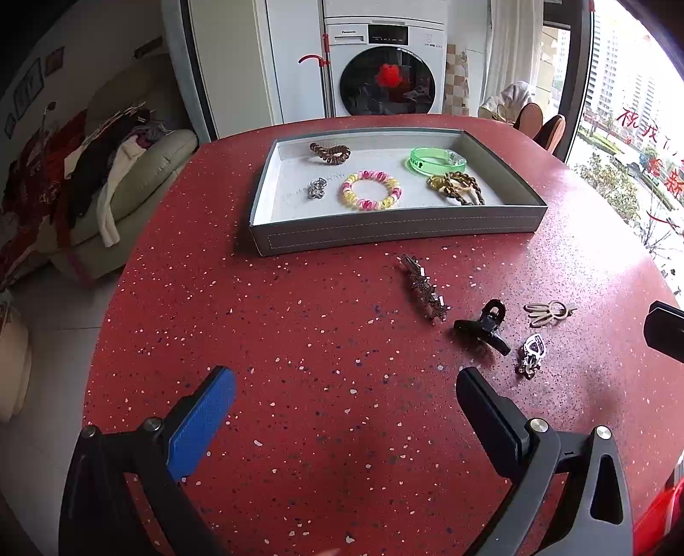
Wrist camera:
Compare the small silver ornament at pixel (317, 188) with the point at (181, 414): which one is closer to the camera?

The closer one is the point at (181, 414).

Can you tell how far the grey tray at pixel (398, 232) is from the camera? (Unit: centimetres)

Somewhere near 22.1cm.

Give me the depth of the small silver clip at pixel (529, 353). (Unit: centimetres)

It's roughly 14.6cm from the lens.

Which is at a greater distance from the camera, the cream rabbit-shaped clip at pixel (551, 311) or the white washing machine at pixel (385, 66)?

It would be the white washing machine.

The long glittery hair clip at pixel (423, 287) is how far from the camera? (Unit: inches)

7.3in, roughly.

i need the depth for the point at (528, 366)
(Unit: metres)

That's 0.140m.

